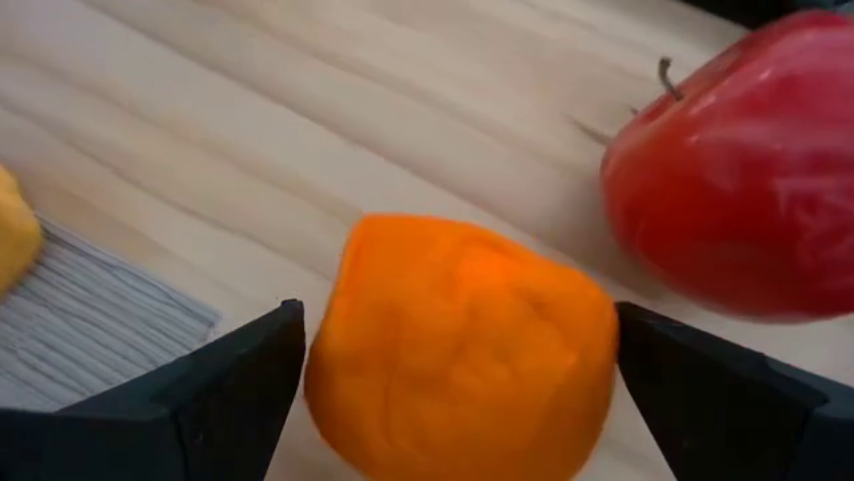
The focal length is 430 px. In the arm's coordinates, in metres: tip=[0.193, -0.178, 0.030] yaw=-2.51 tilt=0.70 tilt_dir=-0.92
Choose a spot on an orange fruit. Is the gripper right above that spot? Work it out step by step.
Orange fruit: pixel (463, 353)
Spot straight below the gripper: (465, 316)
Offset right in the picture ≈ -0.002 m
Offset up in the picture ≈ -0.012 m
Picture right, in the arm's axes = (cos(yaw), sin(yaw)) = (cos(-2.51), sin(-2.51)) = (-0.807, -0.590)
Picture up, in the arm's axes = (-sin(yaw), cos(yaw)) = (0.590, -0.807)
Move = offset right * picture right + offset up * picture up = -0.002 * (-0.807, -0.590) + (-0.012) * (0.590, -0.807) = (-0.005, 0.011) m
New position = tip + move = (0.193, -0.178) + (-0.005, 0.011) = (0.188, -0.167) m
Length of the move = sqrt((-0.005)^2 + 0.011^2) = 0.012 m
Lined up (within 0.02 m)? 0.012 < 0.02, so yes
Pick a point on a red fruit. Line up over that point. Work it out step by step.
Red fruit: pixel (727, 167)
Spot straight below the gripper: (465, 316)
Offset right in the picture ≈ 0.060 m
Offset up in the picture ≈ 0.030 m
Picture right, in the arm's axes = (cos(yaw), sin(yaw)) = (cos(-2.51), sin(-2.51)) = (-0.807, -0.590)
Picture up, in the arm's axes = (-sin(yaw), cos(yaw)) = (0.590, -0.807)
Move = offset right * picture right + offset up * picture up = 0.060 * (-0.807, -0.590) + 0.030 * (0.590, -0.807) = (-0.031, -0.060) m
New position = tip + move = (0.193, -0.178) + (-0.031, -0.060) = (0.162, -0.238) m
Length of the move = sqrt((-0.031)^2 + (-0.060)^2) = 0.068 m
Already lined up (within 0.02 m)? 0.068 >= 0.02, so no
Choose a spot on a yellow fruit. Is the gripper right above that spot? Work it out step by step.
Yellow fruit: pixel (22, 235)
Spot straight below the gripper: (465, 316)
Offset right in the picture ≈ -0.142 m
Offset up in the picture ≈ 0.030 m
Picture right, in the arm's axes = (cos(yaw), sin(yaw)) = (cos(-2.51), sin(-2.51)) = (-0.807, -0.590)
Picture up, in the arm's axes = (-sin(yaw), cos(yaw)) = (0.590, -0.807)
Move = offset right * picture right + offset up * picture up = -0.142 * (-0.807, -0.590) + 0.030 * (0.590, -0.807) = (0.132, 0.060) m
New position = tip + move = (0.193, -0.178) + (0.132, 0.060) = (0.325, -0.118) m
Length of the move = sqrt(0.132^2 + 0.060^2) = 0.145 m
Lined up (within 0.02 m)? 0.145 >= 0.02, so no
